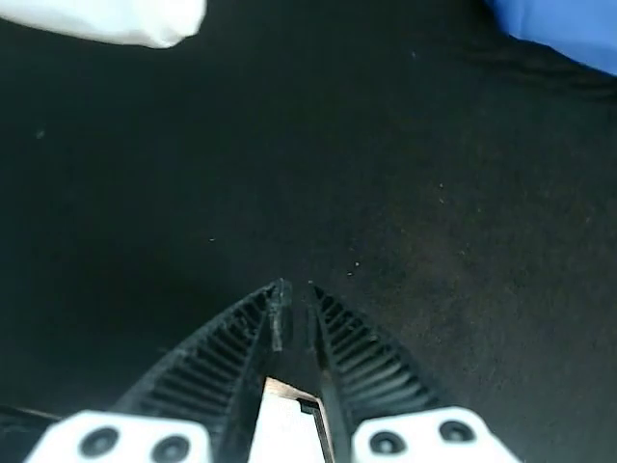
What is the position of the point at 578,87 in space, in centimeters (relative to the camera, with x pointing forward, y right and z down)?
(23.9, 14.1, -7.9)

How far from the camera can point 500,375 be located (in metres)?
0.26

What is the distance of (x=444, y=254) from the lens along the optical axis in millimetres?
248

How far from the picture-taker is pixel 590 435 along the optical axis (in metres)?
0.27

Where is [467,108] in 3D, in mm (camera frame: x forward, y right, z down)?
(238, 79, -67)

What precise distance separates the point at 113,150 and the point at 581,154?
25.6cm

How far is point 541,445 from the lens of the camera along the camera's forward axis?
0.27 m

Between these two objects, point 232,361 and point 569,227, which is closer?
point 232,361

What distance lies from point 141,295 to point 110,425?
178 millimetres

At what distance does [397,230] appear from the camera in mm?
245

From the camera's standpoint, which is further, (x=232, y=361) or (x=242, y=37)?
(x=242, y=37)

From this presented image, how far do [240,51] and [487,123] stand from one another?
5.45 inches

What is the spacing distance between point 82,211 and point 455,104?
20.9 cm

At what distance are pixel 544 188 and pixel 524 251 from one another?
1.45 inches

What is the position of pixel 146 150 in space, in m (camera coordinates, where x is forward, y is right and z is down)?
(0.231, -0.093, -0.043)

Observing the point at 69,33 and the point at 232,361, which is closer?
the point at 232,361

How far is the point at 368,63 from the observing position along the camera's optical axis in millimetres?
233

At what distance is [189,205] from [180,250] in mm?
25

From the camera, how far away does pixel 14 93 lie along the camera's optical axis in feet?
0.73

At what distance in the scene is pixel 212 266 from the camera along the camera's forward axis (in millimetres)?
240

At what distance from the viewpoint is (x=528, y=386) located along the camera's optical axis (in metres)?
0.26
